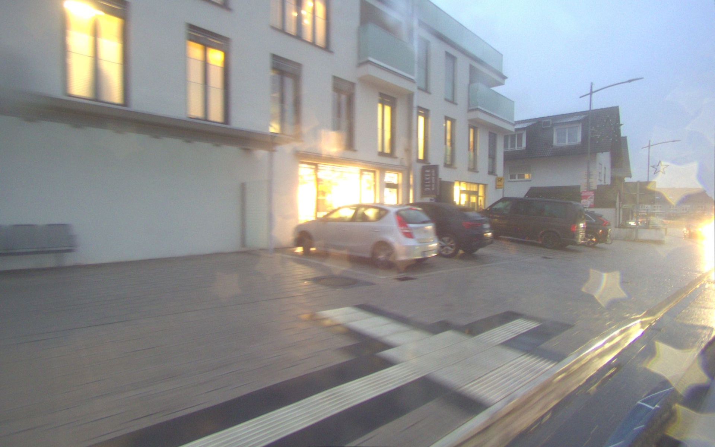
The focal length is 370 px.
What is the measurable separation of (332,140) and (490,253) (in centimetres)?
647

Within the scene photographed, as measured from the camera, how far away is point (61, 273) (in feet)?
22.5

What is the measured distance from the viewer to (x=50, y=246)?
7605 millimetres

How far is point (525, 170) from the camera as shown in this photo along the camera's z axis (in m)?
32.6

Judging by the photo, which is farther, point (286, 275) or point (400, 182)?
point (400, 182)

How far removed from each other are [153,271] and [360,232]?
447 cm

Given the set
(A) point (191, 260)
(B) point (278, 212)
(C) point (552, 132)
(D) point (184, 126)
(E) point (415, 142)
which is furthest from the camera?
(C) point (552, 132)

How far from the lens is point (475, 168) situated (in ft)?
68.8

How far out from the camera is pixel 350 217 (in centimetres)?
941

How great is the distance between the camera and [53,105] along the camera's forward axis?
619 centimetres

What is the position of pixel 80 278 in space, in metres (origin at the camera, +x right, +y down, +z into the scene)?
(-4.79, 1.00, 6.52)

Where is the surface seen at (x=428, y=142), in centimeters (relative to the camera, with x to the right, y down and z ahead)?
(360, -349, 1745)

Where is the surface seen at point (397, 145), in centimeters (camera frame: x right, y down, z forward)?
(189, -301, 1570)

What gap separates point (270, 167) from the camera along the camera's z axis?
31.3 ft

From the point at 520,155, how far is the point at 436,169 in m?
19.1

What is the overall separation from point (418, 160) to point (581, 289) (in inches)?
407

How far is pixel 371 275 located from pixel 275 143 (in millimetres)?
4358

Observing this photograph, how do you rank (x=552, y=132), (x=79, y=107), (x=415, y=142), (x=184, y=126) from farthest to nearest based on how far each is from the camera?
(x=552, y=132) > (x=415, y=142) > (x=184, y=126) > (x=79, y=107)

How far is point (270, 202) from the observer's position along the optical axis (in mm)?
9572

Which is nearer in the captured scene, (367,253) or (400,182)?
(367,253)

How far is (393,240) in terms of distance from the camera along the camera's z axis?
825 cm

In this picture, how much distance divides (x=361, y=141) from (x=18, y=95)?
10059 millimetres
